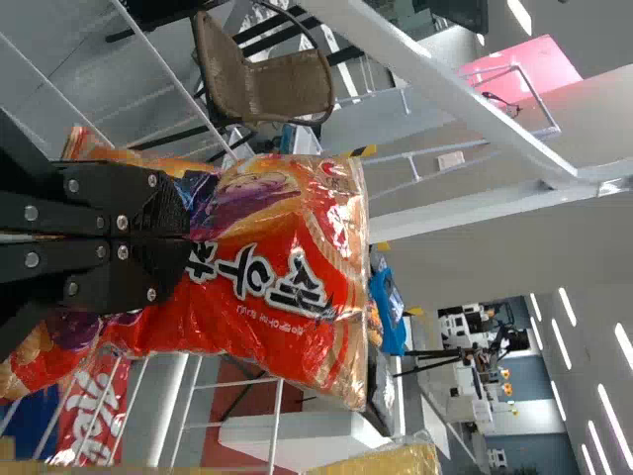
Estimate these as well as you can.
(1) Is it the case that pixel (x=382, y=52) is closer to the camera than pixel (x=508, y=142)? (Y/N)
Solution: Y.
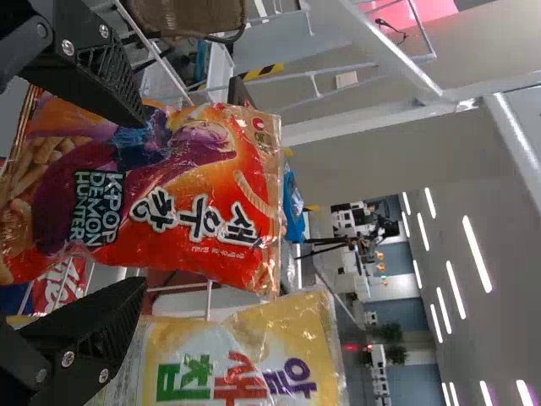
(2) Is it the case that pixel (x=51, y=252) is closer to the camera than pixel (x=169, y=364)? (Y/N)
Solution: N.
